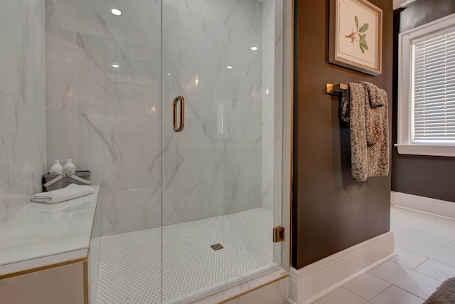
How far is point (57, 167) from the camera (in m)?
1.537
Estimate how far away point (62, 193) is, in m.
1.229
